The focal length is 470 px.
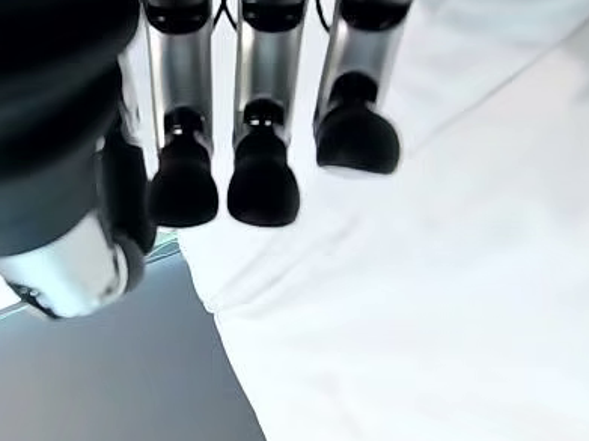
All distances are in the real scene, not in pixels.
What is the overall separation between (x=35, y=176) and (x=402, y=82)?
246 millimetres

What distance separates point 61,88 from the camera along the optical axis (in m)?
0.057

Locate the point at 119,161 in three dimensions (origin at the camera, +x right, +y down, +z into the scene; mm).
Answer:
(-49, -17, 129)

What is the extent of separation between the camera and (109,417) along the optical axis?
1.166 metres

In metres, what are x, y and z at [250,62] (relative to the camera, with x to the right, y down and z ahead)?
(-0.012, -0.045, 0.133)

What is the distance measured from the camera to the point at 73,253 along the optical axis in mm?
83

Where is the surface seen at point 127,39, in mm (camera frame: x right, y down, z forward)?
(-23, -25, 62)

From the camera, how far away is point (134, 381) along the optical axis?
3.947 feet

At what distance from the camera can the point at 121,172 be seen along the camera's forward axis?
0.128 metres

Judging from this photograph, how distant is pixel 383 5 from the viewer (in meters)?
0.109

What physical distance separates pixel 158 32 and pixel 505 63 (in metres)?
0.184

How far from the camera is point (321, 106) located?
13.0cm

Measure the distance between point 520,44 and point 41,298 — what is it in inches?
9.08

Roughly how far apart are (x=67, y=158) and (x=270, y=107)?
8.3cm

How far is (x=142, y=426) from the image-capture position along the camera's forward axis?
1174 millimetres

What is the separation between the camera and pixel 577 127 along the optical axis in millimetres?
237

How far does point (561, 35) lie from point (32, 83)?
234 mm
